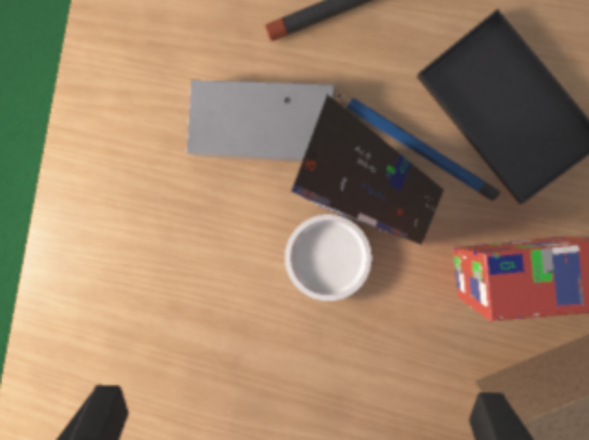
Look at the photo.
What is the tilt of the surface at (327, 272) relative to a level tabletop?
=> 0°
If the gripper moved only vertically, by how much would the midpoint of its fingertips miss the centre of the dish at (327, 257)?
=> 3.0 cm
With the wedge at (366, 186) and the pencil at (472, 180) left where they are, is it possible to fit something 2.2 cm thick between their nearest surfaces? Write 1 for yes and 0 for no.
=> 0
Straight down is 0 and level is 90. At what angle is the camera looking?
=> 9°
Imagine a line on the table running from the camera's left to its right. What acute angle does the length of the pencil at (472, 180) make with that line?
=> 34°
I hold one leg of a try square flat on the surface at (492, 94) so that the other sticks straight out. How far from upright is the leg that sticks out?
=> 0°
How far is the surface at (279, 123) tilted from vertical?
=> 90°
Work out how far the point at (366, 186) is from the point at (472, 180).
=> 12.2 cm
